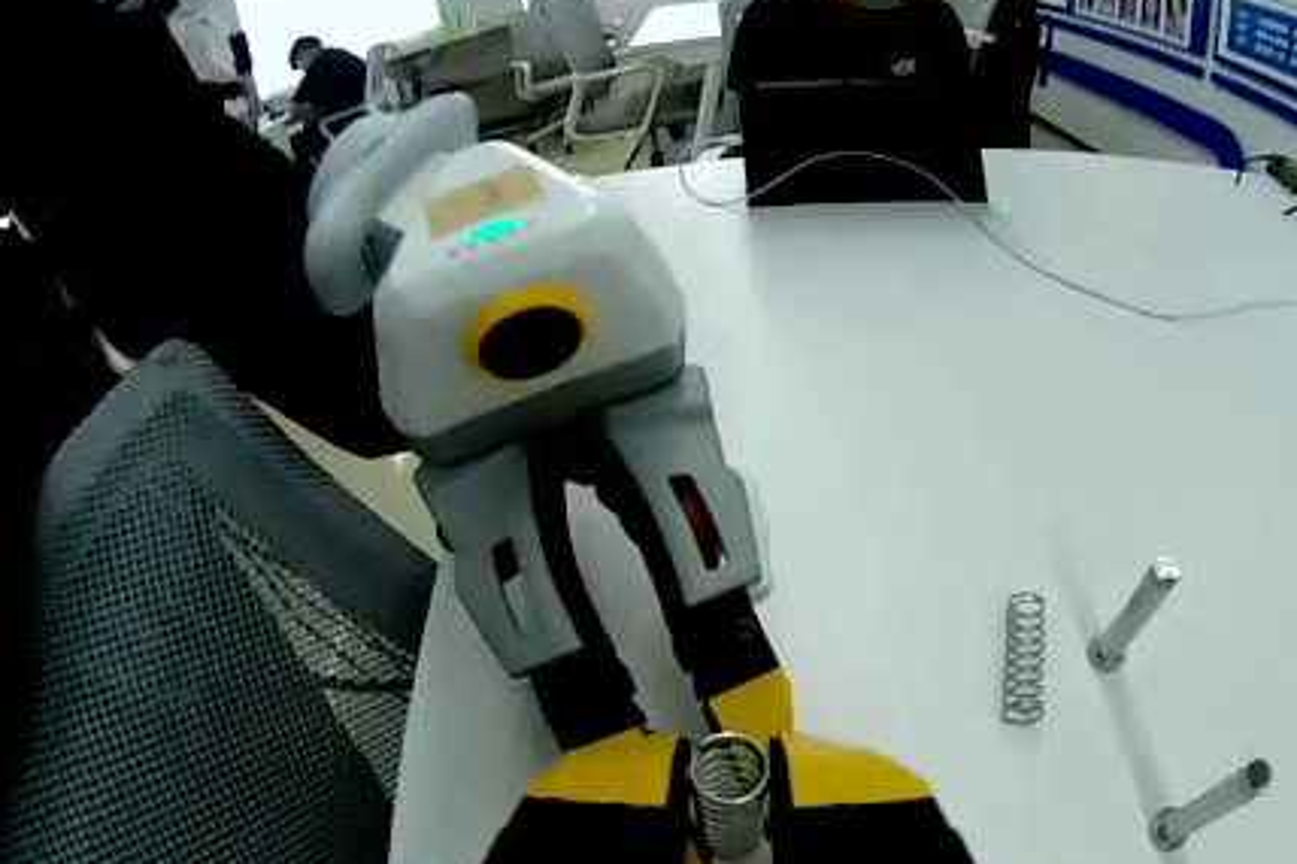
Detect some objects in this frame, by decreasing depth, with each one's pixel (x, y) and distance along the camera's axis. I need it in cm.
- black laptop: [804, 140], 50.9 cm
- metal peg: [1107, 650], 20.6 cm

